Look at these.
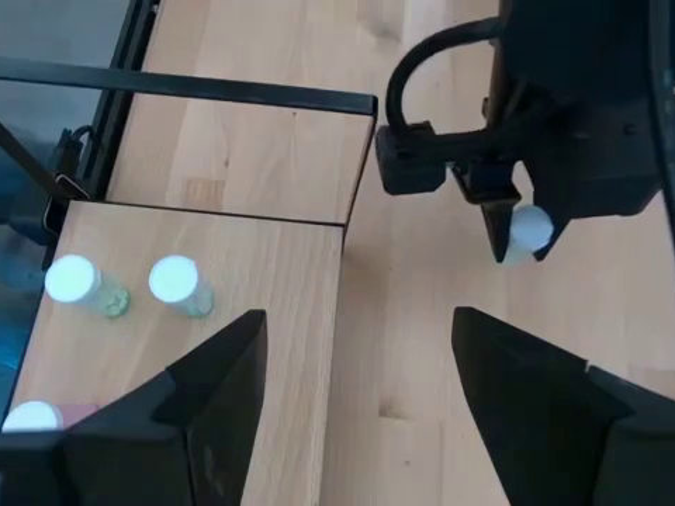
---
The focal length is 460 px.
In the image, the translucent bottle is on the left.
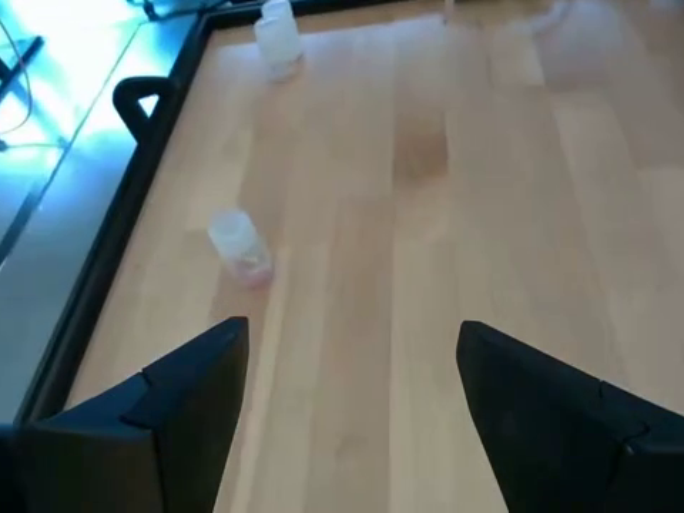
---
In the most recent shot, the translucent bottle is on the left.
